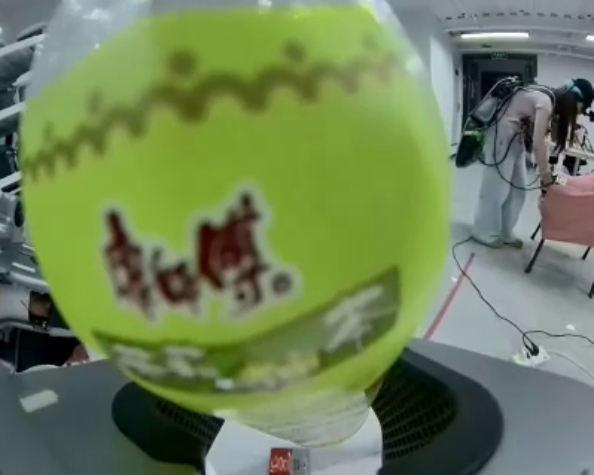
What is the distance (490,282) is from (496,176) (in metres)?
0.727

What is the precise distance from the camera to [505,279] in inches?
42.86

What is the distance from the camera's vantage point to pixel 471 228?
1662mm

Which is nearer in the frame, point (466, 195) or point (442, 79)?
point (466, 195)

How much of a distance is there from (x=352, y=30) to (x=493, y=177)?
1.828 m

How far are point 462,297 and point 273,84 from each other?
1.425 metres

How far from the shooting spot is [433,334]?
91.5 centimetres

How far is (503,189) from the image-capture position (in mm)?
1196

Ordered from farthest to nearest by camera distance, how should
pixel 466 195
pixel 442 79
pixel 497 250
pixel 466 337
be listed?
1. pixel 442 79
2. pixel 466 195
3. pixel 497 250
4. pixel 466 337

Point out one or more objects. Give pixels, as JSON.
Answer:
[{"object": "packet", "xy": [286, 465]}, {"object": "bottle", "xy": [230, 192]}]

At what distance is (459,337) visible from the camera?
0.862 meters

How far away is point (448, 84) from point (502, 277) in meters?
4.335

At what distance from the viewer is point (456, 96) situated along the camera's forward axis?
375.0 cm

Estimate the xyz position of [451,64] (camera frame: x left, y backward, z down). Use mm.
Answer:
(-3160, -3274, -3491)

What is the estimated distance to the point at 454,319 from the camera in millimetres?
955

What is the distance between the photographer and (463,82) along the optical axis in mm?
3980

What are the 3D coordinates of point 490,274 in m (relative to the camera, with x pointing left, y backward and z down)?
(-1.224, -1.156, 0.254)
